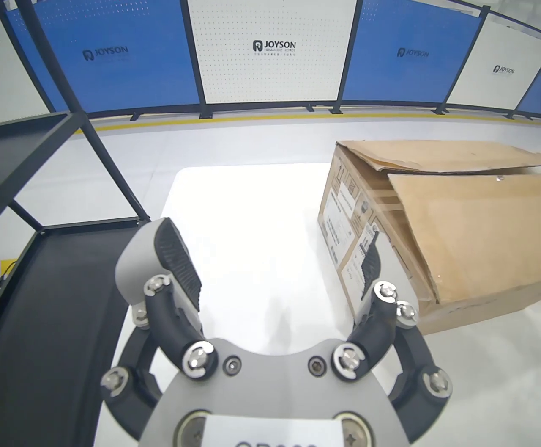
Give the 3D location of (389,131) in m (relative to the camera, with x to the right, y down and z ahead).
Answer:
(1.178, -0.958, 2.055)

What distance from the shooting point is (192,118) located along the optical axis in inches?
82.48

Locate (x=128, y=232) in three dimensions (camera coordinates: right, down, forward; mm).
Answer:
(-473, 29, 631)

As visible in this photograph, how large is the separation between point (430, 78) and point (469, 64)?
511mm

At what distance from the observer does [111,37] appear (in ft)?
5.038

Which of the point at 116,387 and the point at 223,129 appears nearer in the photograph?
the point at 116,387

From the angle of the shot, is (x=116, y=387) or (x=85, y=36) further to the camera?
(x=85, y=36)

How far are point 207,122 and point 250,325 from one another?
7.315 feet

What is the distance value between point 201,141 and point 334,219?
1795mm

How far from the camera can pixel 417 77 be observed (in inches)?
85.04

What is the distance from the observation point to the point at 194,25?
1.615m

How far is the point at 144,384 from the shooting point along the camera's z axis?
6.6 centimetres

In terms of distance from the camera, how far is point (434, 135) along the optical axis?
2073mm

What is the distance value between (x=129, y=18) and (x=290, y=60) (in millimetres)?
1418

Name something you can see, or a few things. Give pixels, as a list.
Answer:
- black metal shelf rack (45,177)
- brown cardboard box (439,219)

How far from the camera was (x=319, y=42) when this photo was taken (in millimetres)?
1836

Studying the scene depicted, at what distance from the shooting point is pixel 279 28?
67.84 inches
